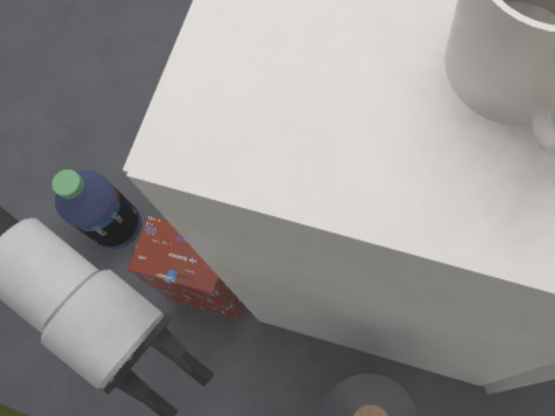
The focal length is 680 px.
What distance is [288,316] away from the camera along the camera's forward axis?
2.421ft

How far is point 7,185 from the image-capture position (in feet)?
3.164

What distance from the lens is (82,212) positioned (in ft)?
2.617

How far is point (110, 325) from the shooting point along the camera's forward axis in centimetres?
52.4

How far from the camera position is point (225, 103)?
0.377 m

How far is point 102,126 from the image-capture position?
0.977 m

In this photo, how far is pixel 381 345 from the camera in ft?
2.396

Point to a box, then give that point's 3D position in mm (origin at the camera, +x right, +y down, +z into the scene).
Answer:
(180, 271), at (-98, 65, 711)

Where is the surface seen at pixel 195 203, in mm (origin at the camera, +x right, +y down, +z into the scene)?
(-45, -3, 380)

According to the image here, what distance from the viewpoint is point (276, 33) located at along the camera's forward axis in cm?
38.7

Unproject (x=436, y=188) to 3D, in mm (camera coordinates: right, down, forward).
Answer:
(83, -10, 349)
